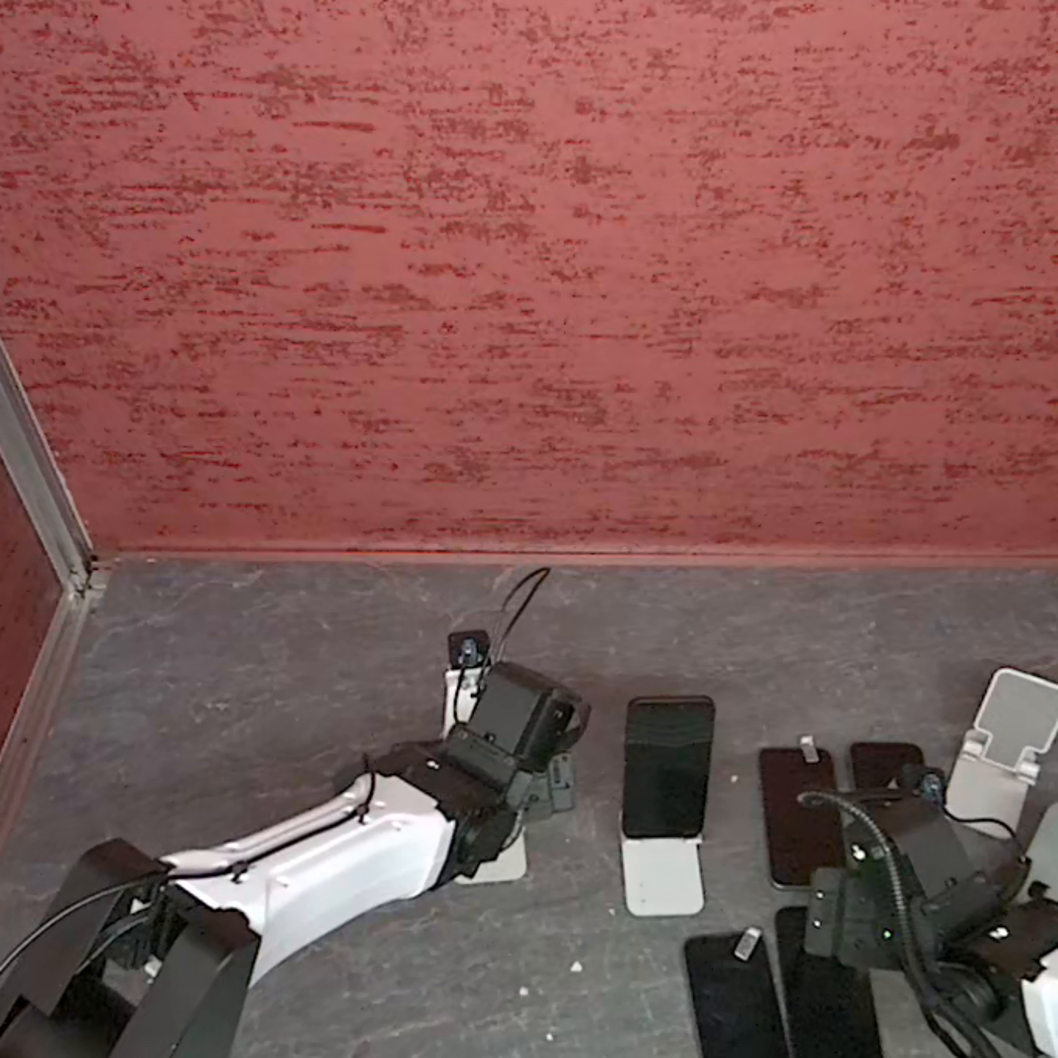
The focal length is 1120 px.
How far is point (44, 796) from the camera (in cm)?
104.5
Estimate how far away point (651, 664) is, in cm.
114.9
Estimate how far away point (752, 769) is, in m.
1.063
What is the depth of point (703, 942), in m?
0.958
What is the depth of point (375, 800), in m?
0.631
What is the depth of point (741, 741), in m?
1.088
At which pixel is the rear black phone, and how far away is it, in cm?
(665, 749), 91.8 cm
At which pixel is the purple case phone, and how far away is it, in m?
(748, 1047), 0.891 m
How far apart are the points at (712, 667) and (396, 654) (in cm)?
32.2
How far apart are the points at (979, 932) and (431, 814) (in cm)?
32.7
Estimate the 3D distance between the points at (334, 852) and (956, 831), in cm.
62.7
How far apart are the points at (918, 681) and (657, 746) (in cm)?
36.5
